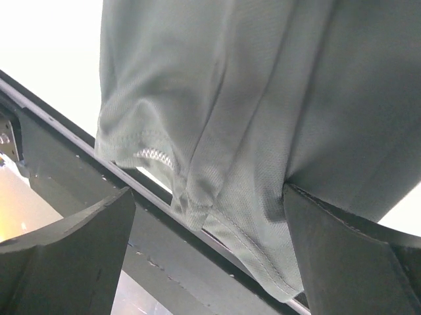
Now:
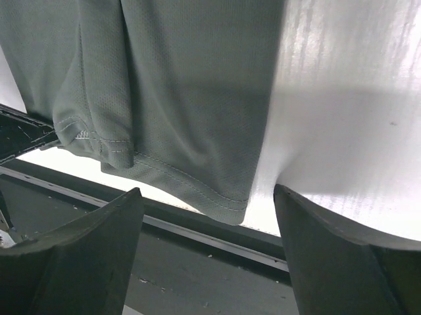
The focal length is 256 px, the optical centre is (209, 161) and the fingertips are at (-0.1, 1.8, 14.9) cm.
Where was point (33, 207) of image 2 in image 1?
[54, 156]
